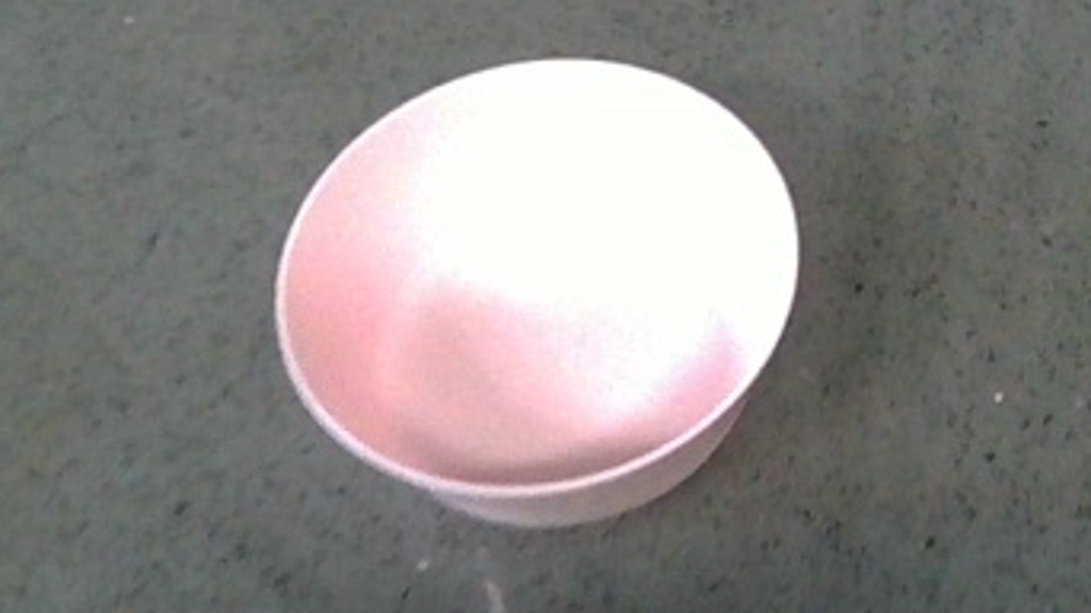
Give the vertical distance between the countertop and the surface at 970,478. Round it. 0.00m.
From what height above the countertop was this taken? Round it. 0.27m.
